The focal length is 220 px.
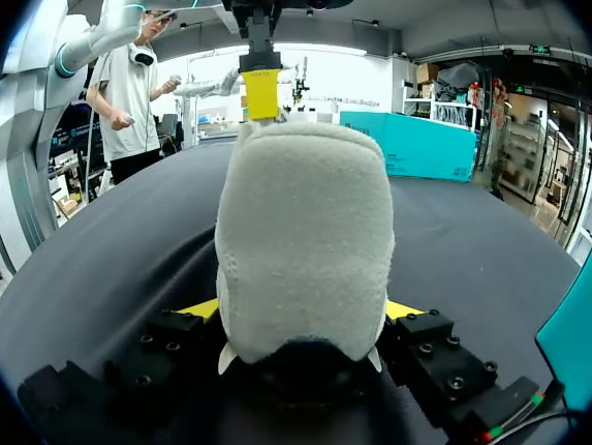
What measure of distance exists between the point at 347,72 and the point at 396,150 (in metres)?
4.684

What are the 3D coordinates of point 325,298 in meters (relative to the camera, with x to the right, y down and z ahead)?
(0.009, 0.022, 0.060)

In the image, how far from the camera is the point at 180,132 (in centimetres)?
212.5

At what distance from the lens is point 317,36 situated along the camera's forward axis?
3.362 metres

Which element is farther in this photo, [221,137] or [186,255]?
[221,137]

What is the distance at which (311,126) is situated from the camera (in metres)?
0.064

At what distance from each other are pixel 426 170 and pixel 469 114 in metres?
3.163

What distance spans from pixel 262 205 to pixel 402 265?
0.167 metres

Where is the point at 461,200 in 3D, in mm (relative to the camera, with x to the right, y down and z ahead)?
(325, -43, 337)

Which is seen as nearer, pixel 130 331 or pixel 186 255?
pixel 130 331

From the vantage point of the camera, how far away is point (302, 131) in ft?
0.208

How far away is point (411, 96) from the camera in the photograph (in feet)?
12.573

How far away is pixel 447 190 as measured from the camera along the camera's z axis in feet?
1.241

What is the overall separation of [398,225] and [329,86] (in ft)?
15.365

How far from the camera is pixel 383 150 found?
1.365 ft

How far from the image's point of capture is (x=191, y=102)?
1727 millimetres

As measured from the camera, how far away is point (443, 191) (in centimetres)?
37.0

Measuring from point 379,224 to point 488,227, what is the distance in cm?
32.7

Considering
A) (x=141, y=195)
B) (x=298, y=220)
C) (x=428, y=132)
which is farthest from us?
(x=428, y=132)

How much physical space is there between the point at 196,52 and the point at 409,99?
15.500 feet

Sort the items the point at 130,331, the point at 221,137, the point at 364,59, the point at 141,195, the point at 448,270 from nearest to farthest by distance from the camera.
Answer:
the point at 130,331, the point at 448,270, the point at 141,195, the point at 221,137, the point at 364,59

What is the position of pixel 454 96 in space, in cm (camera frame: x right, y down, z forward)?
(253.7, -202.8, 236.5)
